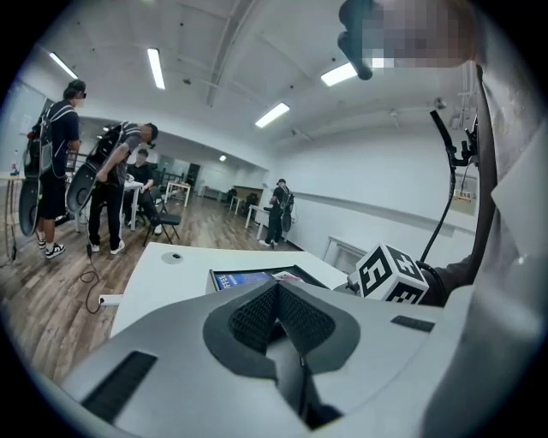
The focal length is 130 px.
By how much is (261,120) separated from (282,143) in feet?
5.22

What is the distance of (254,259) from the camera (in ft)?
1.65

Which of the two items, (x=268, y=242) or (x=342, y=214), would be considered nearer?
(x=342, y=214)

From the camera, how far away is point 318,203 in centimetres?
295.9

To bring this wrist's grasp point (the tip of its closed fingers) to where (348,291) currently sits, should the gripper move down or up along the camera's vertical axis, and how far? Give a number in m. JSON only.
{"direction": "down", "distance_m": 0.076}

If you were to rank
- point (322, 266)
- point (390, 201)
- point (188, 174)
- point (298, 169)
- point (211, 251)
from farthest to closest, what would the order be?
point (188, 174), point (298, 169), point (390, 201), point (322, 266), point (211, 251)

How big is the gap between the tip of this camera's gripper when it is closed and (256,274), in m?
0.18

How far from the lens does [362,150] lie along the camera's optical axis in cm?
211.7

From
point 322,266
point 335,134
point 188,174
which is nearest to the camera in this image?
point 322,266

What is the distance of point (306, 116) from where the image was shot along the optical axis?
2635 millimetres

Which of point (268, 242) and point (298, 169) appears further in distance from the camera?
point (298, 169)

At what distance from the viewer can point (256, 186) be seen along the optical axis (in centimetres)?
529.8

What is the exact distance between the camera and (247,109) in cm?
290.1

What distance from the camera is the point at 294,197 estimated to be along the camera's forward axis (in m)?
3.61

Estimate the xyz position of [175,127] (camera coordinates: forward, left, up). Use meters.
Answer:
(2.637, 2.798, 2.483)

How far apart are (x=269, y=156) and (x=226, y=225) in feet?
9.40

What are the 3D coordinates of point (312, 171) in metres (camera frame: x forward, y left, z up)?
(3.121, -0.938, 1.154)

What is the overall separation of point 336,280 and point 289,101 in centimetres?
338.7

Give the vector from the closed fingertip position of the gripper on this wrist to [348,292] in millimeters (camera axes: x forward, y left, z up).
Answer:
(75, -116, -76)

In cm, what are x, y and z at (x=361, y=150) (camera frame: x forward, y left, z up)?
(213.6, -170.0, 131.1)

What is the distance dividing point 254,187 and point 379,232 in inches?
182.97

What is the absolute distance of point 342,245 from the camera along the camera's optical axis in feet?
6.06

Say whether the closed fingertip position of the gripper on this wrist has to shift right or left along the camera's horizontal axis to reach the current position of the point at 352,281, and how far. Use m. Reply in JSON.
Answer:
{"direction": "right", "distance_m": 0.106}

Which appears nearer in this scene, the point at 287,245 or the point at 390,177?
the point at 390,177

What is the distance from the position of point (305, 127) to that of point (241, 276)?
3.80 metres

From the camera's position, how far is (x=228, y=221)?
3.79 metres

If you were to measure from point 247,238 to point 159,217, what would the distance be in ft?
6.27
